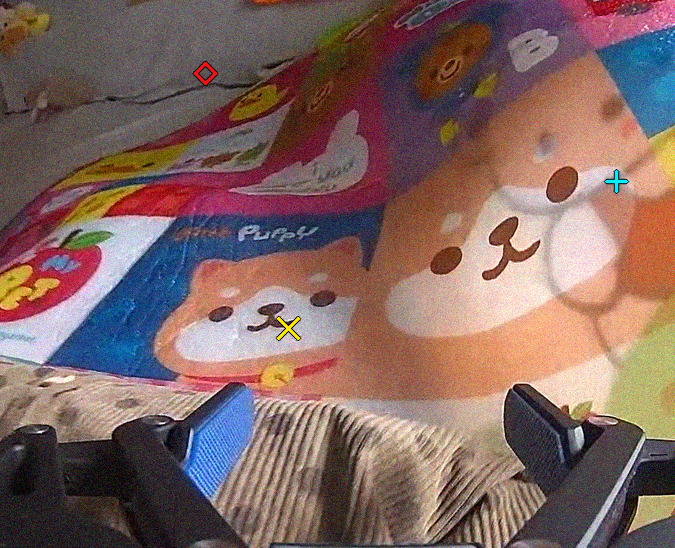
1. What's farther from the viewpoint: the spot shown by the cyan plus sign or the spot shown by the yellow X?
spot shown by the yellow X
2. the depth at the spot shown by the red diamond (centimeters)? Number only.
130.4
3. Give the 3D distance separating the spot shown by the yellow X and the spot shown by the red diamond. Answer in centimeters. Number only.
116.6
